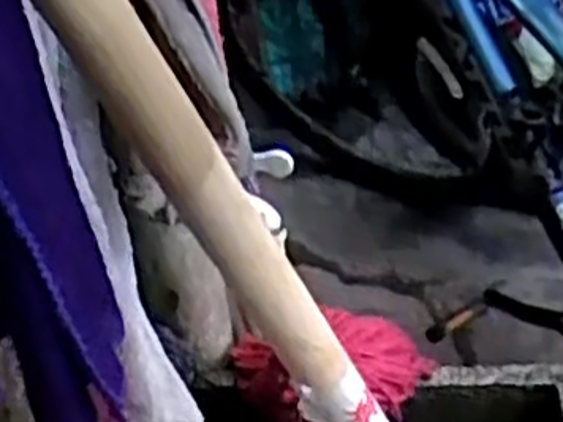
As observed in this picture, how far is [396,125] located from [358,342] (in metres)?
0.92

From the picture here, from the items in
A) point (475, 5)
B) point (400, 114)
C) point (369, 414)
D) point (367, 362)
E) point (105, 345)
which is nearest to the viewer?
point (105, 345)

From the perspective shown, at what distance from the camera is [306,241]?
1.86m

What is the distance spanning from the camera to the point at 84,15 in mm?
375

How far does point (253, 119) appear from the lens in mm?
2009

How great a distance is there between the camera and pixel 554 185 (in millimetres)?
1280

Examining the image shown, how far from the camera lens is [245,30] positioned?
6.312ft

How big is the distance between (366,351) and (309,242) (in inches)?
31.86

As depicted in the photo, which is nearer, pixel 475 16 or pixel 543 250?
pixel 475 16

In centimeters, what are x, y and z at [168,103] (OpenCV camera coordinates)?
(-4.4, -4.2, 41.5)

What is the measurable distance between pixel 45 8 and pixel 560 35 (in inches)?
34.80

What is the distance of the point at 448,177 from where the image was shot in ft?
6.29

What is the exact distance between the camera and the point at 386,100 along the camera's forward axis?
1.79 meters

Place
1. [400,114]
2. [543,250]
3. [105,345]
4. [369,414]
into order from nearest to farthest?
1. [105,345]
2. [369,414]
3. [543,250]
4. [400,114]

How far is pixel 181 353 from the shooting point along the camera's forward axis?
1.13 meters

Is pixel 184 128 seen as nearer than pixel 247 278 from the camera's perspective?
Yes

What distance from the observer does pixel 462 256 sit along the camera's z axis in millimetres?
1755

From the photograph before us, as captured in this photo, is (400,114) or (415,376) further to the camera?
(400,114)

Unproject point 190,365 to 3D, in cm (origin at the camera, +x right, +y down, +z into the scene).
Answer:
(-9.8, 16.7, 113.5)

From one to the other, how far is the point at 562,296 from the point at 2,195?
56.61 inches

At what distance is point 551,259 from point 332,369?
1.20m

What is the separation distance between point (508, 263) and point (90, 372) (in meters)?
1.42

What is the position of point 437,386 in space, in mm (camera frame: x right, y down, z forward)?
(163, 183, 1100)
